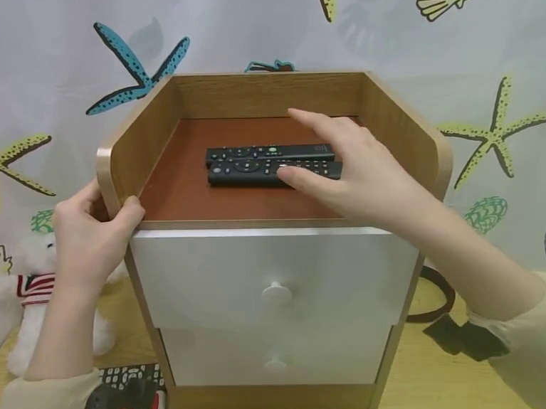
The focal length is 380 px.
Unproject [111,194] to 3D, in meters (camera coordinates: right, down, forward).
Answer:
(-0.141, -0.010, 0.326)

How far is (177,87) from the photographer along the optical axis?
54.6 centimetres

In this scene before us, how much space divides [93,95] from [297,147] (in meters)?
0.356

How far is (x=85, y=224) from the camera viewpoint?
0.314 m

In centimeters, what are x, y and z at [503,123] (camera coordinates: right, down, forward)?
(38.7, -15.1, 63.8)

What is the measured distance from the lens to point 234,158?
0.423 meters

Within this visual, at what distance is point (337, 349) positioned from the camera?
1.567 ft

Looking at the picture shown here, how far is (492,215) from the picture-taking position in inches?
29.82

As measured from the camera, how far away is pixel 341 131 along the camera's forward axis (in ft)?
0.927

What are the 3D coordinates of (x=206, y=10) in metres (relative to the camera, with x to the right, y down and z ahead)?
(-0.093, -0.304, 0.518)

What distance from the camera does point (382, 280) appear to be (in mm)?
396

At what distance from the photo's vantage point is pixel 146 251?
1.163 ft

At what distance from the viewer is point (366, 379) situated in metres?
0.530

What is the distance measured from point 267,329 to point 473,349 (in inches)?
9.18
